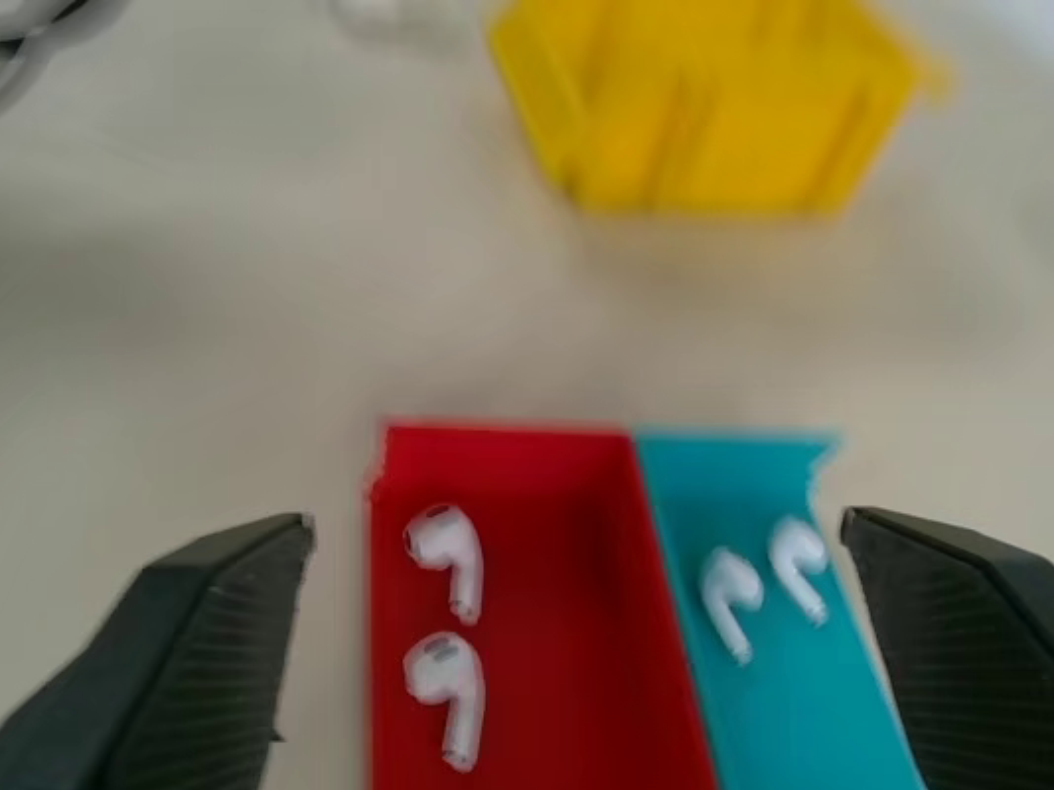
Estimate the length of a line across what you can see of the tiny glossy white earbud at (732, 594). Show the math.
Real size ≈ 3.3 cm
Edge pixels: (732, 552), (732, 652)
Apparent size = 652 - 552 = 100 px
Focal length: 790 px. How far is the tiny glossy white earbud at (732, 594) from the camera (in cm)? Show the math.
Depth = focal length · real size / apparent size = 790 · 3.3 / 100 = 26.1 cm
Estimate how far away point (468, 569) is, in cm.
23.6
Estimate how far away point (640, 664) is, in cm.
22.7
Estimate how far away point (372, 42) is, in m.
0.436
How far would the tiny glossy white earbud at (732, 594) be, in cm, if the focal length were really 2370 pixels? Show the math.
Depth = focal length · real size / apparent size = 2370 · 3.3 / 100 = 78.2 cm
